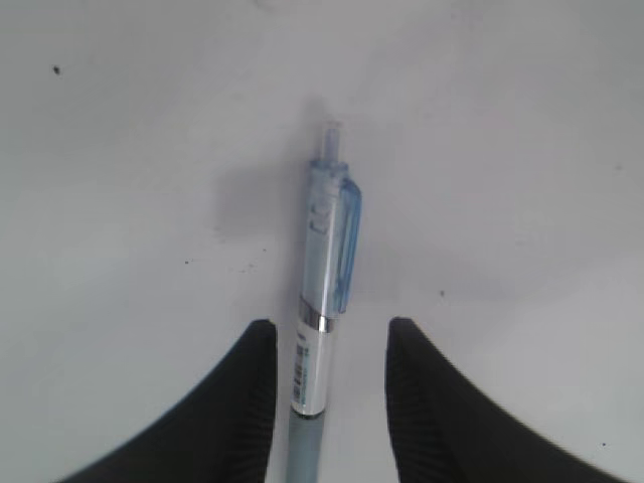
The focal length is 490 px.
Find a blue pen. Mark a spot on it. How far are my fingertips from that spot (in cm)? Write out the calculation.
Where the fingertips would meet: pixel (331, 355), depth ~ 12.0 cm
Blue pen: pixel (324, 292), depth ~ 14.7 cm
Forward = object depth - fingertip depth = 14.7 - 12.0 = 2.7 cm
Right of the fingertips ~ -0.2 cm
Down from the fingertips ~ -1.2 cm
Straight-line distance = sqrt(forward**2 + right**2 + down**2) = sqrt(2.7**2 + (-0.2)**2 + (-1.2)**2) = 3.0 cm
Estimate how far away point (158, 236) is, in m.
0.152
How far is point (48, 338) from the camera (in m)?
0.166
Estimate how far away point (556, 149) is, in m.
0.138
